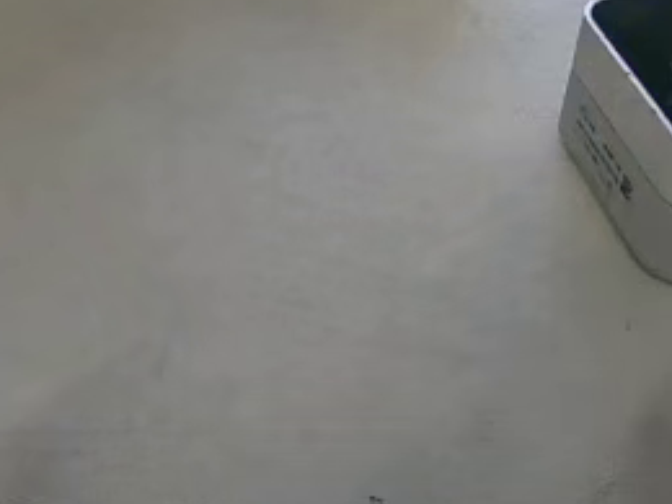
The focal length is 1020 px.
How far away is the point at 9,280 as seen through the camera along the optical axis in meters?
0.144

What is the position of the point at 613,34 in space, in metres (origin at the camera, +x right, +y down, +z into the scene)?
(0.039, -0.031, 0.149)

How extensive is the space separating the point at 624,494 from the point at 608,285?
0.035 meters

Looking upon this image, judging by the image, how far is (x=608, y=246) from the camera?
0.152m

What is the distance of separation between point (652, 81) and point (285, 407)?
0.215ft

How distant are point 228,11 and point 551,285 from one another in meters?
0.088

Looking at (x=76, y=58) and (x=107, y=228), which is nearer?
(x=107, y=228)

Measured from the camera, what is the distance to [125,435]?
12.6 cm

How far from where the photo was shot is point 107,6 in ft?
0.650

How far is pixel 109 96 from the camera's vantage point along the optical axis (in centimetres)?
17.6

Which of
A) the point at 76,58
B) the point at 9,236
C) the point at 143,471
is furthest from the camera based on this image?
the point at 76,58

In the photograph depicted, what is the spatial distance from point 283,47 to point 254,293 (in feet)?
0.203

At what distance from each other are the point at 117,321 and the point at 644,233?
73 millimetres

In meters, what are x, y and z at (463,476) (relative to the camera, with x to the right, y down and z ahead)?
(0.015, 0.027, 0.122)

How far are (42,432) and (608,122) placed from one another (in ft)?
0.291

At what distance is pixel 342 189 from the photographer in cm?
15.9

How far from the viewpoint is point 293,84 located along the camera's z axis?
0.589 feet

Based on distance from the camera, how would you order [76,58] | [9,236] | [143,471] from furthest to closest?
[76,58], [9,236], [143,471]

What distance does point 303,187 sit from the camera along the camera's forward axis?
0.160 m

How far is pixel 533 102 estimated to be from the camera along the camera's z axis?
6.91 inches

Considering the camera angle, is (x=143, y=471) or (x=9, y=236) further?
(x=9, y=236)

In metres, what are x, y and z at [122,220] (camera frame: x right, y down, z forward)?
(-0.032, -0.005, 0.154)
